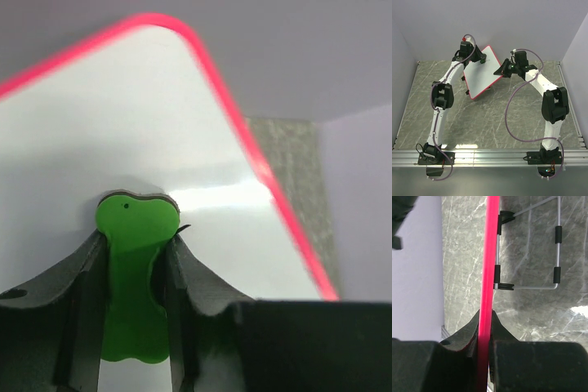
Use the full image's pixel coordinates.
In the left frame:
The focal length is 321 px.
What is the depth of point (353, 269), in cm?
65.3
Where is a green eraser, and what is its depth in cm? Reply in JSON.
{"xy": [135, 245], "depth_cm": 13.1}
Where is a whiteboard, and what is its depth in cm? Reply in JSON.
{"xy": [55, 155], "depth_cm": 14.2}
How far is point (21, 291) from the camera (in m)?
0.077
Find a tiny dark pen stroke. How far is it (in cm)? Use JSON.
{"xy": [184, 227], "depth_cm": 14.1}
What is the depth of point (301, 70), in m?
0.323
